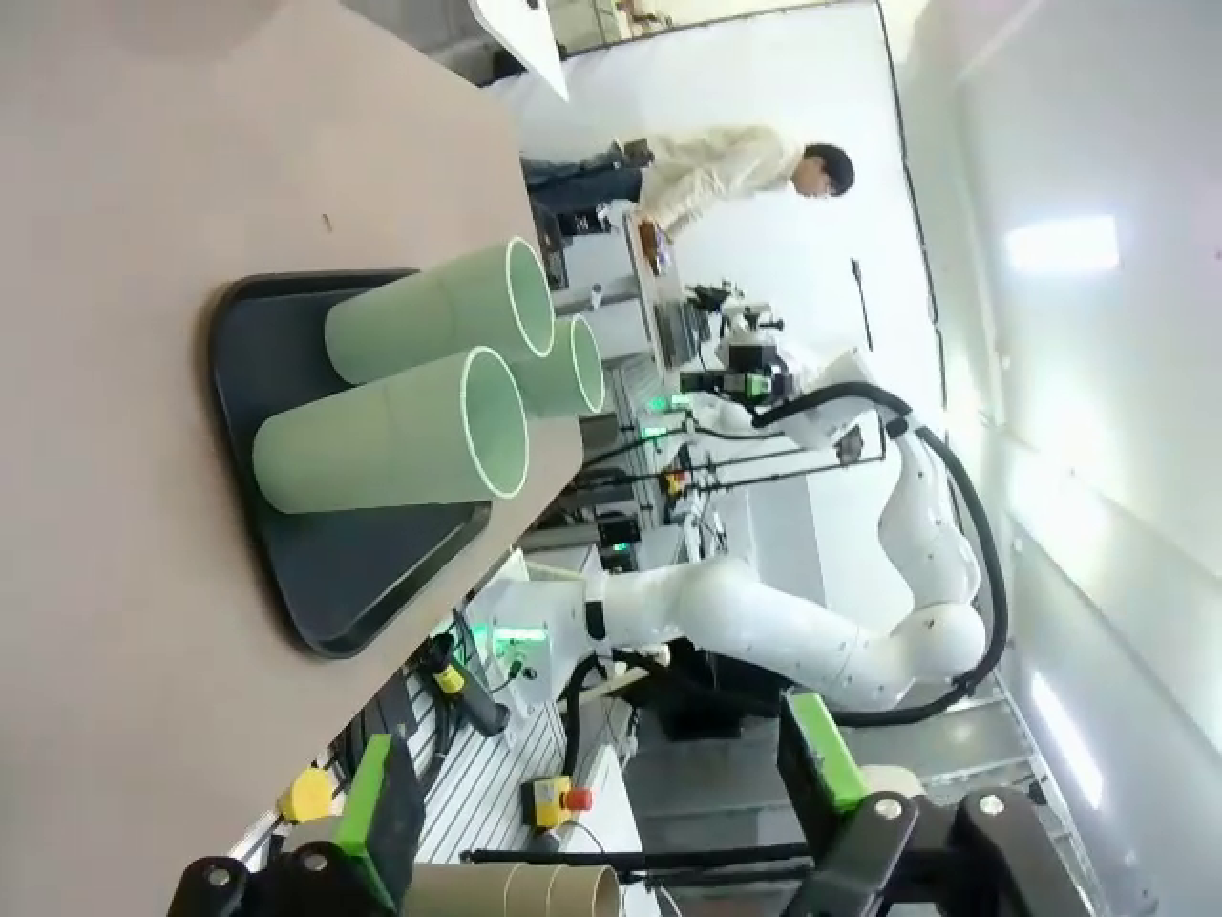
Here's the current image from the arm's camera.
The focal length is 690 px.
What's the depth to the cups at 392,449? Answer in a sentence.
The cups at 392,449 lies at roughly 355 mm from the camera.
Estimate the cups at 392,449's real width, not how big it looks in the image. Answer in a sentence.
The true width of the cups at 392,449 is 72 mm.
